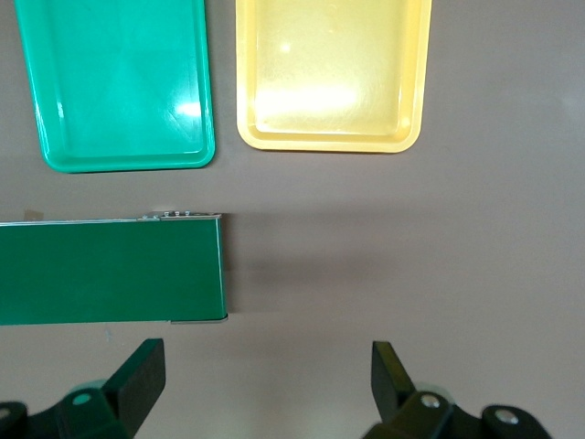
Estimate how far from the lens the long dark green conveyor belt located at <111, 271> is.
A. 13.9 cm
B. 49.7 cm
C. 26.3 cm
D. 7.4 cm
B
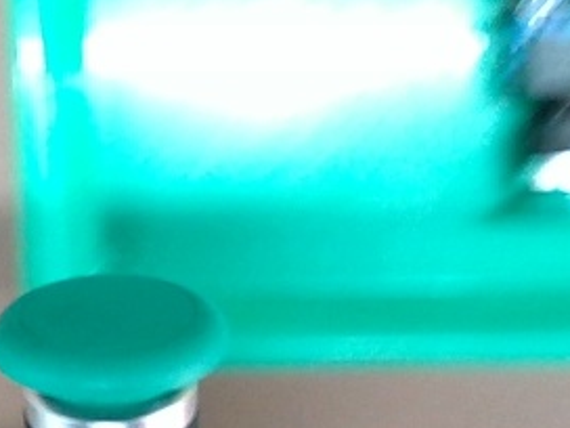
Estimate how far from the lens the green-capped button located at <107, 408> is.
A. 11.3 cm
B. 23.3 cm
A
